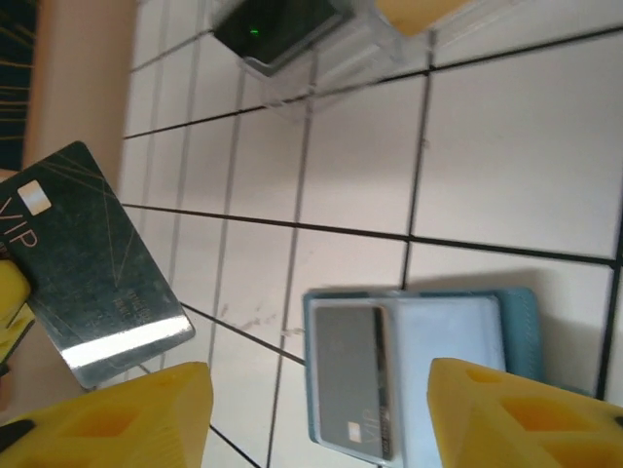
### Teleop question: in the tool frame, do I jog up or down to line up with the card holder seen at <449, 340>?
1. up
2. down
2

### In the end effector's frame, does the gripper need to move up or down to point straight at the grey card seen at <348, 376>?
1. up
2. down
2

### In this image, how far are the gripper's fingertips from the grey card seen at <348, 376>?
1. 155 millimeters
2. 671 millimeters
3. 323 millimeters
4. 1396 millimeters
1

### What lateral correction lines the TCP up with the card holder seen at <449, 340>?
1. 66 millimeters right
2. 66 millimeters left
1

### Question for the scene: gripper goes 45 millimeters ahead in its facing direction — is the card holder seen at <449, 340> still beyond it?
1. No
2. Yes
2

